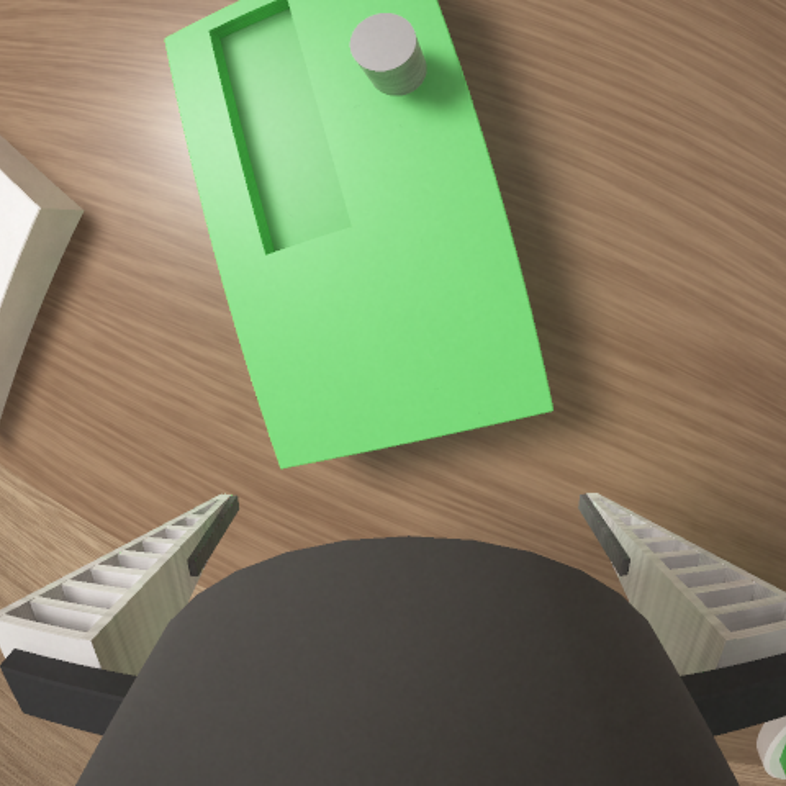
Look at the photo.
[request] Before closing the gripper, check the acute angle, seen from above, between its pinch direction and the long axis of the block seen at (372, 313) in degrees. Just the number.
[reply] 75
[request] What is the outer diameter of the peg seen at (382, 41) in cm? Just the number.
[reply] 2.0
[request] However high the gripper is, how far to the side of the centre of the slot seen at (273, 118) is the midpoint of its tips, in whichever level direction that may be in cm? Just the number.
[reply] 12.9
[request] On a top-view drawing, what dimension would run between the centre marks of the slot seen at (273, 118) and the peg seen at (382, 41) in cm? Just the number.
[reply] 4.7
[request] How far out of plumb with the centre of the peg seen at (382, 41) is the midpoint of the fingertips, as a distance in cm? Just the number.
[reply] 13.1
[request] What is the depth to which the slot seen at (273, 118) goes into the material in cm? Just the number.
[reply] 1.0
